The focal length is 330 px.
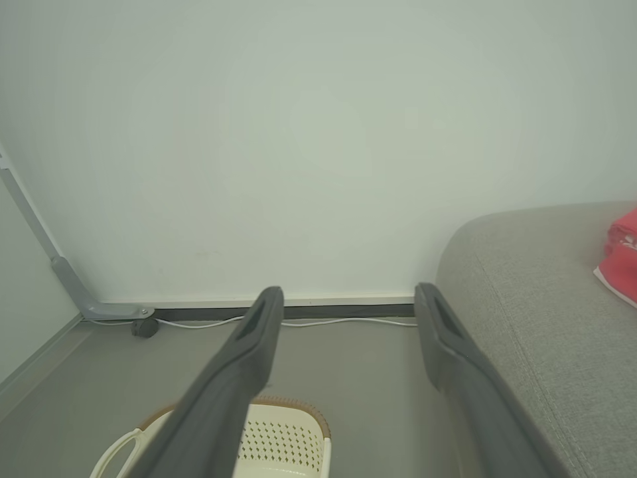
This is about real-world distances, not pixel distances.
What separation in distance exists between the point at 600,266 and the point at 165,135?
0.77 metres

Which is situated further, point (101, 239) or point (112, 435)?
point (101, 239)

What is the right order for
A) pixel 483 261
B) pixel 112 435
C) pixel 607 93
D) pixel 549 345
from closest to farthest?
pixel 549 345
pixel 483 261
pixel 607 93
pixel 112 435

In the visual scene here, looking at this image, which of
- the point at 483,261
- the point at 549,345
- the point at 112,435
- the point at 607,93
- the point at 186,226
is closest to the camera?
the point at 549,345

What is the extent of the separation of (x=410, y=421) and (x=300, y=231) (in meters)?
0.46

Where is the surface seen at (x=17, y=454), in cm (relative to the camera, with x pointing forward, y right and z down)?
(63.3, -60.7, 43.1)

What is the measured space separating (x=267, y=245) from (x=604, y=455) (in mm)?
709

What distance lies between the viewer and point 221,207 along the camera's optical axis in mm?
777

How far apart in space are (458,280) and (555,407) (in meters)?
0.24

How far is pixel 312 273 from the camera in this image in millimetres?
828

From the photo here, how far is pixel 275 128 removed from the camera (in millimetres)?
671

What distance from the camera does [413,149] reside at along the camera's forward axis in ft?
2.12

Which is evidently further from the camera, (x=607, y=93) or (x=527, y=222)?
(x=607, y=93)

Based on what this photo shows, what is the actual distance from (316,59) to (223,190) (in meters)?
0.33

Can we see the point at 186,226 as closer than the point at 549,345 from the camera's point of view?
No

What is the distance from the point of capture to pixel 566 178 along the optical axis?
2.023 ft

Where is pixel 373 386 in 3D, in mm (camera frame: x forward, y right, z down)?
(655, 113, 308)

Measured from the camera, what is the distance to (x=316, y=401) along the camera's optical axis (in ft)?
2.11

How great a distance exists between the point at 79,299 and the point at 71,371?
195 millimetres

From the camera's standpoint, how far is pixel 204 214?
794 millimetres

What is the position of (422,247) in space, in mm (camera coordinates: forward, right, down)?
(746, 238, 20)

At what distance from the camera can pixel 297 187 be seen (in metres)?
0.72

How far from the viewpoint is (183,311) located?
94.5cm
